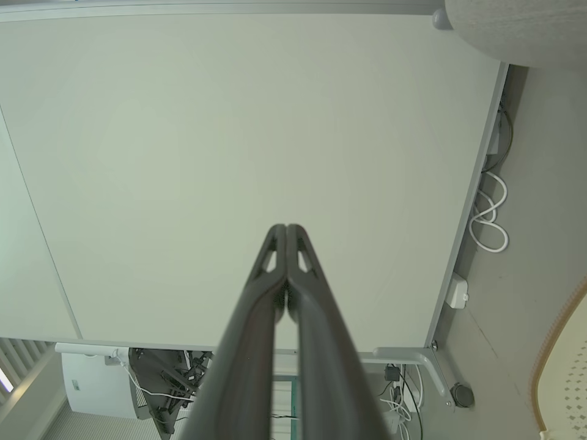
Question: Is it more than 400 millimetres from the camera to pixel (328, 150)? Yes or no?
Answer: Yes

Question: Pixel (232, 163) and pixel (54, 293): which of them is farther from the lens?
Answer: Pixel (54, 293)

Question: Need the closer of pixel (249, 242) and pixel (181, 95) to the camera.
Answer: Pixel (181, 95)

